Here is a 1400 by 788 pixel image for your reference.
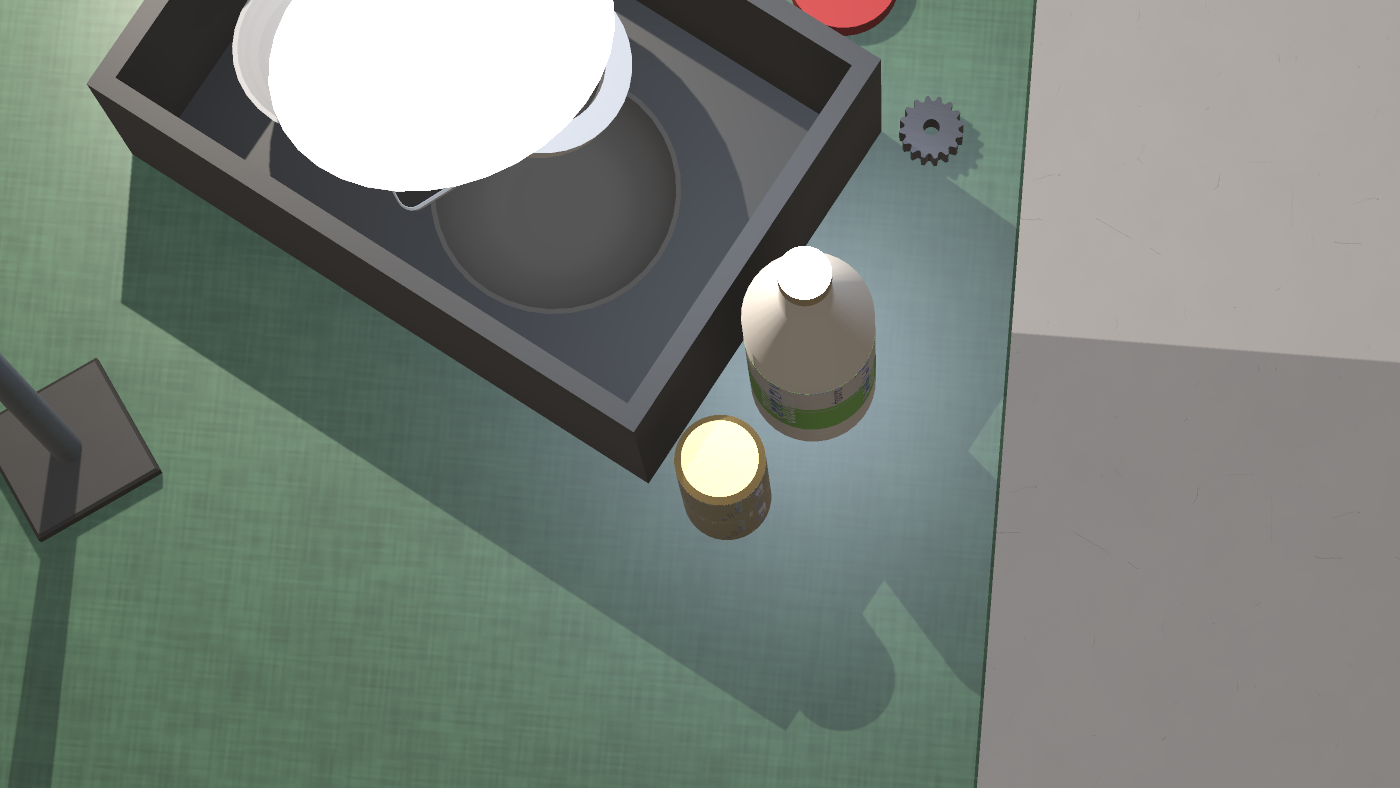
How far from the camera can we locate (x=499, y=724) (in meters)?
2.840

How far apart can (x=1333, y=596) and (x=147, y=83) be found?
1.293m

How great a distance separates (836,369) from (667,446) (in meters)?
0.200

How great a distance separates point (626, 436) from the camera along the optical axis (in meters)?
2.732

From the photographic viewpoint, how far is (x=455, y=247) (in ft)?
9.390

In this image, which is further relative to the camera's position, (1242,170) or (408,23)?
(1242,170)

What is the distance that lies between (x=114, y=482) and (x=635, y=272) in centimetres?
33.9

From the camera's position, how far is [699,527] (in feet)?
9.315

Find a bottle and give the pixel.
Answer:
(810, 344)

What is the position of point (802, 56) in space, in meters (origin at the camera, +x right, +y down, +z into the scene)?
(0.060, -0.198, 2.788)

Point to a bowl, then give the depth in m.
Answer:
(568, 218), 2.891 m

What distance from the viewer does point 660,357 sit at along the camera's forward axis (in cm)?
270.5

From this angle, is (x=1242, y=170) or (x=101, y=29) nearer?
(x=101, y=29)

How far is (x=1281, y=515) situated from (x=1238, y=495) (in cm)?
3.7

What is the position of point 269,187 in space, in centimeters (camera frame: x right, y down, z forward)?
(-24.8, -11.9, 273.3)

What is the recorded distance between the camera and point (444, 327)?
9.110 feet

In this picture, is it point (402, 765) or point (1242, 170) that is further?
point (1242, 170)

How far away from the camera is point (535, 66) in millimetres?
2768

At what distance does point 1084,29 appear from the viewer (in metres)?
3.843
